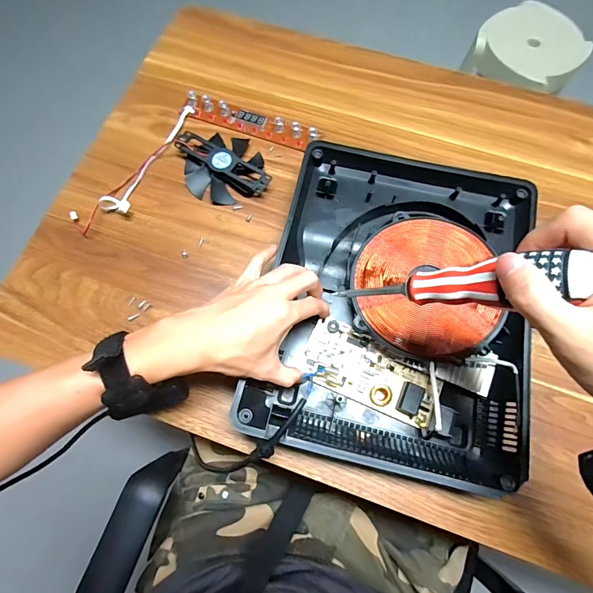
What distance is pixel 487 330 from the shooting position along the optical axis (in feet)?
1.216

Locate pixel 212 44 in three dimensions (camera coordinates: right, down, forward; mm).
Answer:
(-131, -392, 580)

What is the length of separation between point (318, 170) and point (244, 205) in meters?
0.105

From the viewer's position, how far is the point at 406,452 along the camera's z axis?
1.241 feet

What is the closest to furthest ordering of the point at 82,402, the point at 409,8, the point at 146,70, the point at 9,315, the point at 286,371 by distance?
the point at 82,402 → the point at 286,371 → the point at 9,315 → the point at 146,70 → the point at 409,8

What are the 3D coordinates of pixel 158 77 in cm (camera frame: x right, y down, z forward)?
(-20.5, -32.5, 55.3)

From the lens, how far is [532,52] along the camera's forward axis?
0.991 metres

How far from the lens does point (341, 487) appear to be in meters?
0.383

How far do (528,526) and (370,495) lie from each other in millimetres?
160

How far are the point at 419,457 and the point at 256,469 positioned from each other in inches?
10.37

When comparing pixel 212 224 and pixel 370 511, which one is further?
pixel 370 511

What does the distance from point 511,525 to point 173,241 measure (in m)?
0.490

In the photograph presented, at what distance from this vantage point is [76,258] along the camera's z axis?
0.466m

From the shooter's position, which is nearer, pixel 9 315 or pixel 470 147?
pixel 9 315

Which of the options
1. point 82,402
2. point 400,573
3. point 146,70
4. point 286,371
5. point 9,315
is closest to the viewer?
point 82,402

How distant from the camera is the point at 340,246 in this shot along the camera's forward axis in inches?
17.26

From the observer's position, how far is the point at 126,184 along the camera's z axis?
49.7 centimetres

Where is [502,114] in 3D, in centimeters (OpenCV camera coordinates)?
(30.9, -27.3, 56.0)

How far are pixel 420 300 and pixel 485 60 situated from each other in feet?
3.508

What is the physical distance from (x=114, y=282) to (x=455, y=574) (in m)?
0.608

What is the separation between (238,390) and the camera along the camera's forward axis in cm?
35.8

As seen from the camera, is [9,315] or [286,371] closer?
[286,371]

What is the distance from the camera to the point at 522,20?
985 mm
